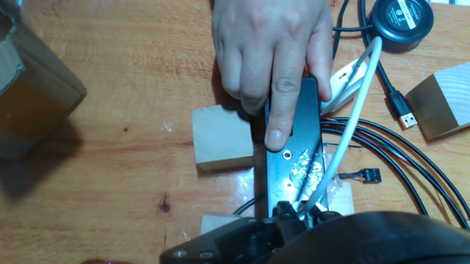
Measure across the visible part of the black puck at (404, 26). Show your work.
Real span ≈ 5.5 cm
Endpoints: (374, 26), (432, 26)
Apparent span = 432 - 374 = 58 px
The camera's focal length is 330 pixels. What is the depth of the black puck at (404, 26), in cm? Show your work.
Distance from the camera = focal length * real span / apparent span = 330 * 5.5 / 58 = 31.3 cm
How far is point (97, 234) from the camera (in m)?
0.308
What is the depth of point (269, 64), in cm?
22.2
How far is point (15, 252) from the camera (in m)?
0.306
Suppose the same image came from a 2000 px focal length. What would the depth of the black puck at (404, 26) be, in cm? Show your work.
Distance from the camera = focal length * real span / apparent span = 2000 * 5.5 / 58 = 189.7 cm
